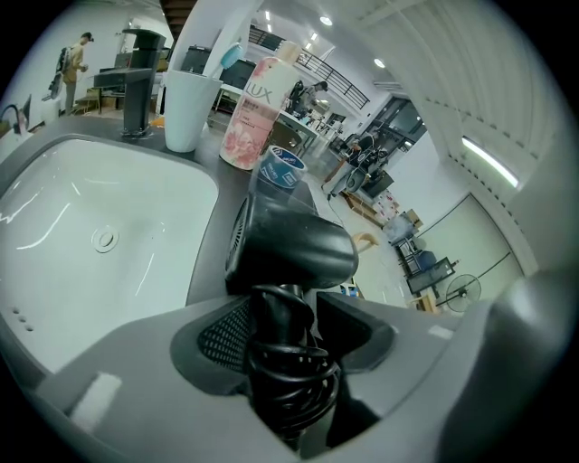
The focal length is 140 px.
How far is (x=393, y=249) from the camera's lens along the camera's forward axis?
2.918 m

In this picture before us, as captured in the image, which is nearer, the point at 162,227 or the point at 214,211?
the point at 162,227

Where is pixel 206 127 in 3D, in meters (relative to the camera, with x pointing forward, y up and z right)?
(1.311, 1.260, -0.968)

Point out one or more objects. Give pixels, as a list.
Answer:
- hair dryer (289,245)

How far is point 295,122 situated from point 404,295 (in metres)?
3.612

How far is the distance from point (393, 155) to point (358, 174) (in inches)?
134.80

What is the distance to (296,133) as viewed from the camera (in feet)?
5.049

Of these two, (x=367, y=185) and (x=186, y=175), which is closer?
(x=186, y=175)

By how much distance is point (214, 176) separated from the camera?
0.190 metres

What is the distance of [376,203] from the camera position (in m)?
3.222

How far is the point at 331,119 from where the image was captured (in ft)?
20.449

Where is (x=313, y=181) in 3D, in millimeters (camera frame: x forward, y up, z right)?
(2544, 931, 544)

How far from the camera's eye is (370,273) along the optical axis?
174.3 cm

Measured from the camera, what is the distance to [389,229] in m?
3.058

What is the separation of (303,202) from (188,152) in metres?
0.235

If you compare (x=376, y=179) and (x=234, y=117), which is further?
(x=376, y=179)

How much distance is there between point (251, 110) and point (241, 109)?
19 millimetres

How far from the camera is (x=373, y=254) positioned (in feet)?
6.958
